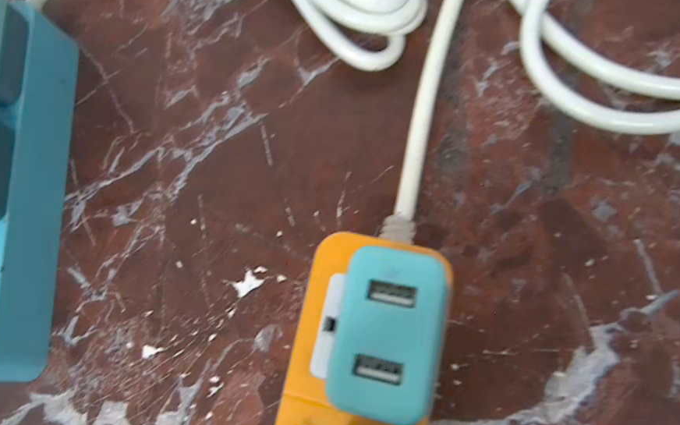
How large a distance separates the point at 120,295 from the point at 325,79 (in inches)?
5.06

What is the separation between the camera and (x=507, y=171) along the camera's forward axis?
0.215 m

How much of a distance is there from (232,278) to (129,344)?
5.2 cm

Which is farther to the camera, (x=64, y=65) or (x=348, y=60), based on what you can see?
(x=64, y=65)

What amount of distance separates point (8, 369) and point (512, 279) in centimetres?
20.7

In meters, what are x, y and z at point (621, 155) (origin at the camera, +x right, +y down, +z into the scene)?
(0.111, -0.021, 0.207)

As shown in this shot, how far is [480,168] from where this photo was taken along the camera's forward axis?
217 millimetres

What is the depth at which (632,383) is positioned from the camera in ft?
0.608

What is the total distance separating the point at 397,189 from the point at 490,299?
0.186 feet

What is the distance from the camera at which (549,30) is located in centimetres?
21.8

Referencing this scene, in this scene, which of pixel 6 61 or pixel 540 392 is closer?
pixel 540 392

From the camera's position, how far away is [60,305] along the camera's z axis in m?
0.239

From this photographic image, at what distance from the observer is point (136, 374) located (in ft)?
0.734

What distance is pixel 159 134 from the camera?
0.827ft

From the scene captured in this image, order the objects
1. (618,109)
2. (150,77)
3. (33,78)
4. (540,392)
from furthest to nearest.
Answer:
(150,77) → (33,78) → (618,109) → (540,392)

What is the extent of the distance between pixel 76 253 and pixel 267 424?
0.117 metres

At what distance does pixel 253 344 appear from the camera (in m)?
0.217

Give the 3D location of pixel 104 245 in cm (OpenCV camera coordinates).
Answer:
(-10.8, 1.5, 24.3)

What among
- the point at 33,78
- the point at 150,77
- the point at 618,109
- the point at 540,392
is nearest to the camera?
the point at 540,392

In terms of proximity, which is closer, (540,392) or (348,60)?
(540,392)

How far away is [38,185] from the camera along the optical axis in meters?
0.238

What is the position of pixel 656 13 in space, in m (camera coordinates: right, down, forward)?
(0.131, -0.076, 0.220)
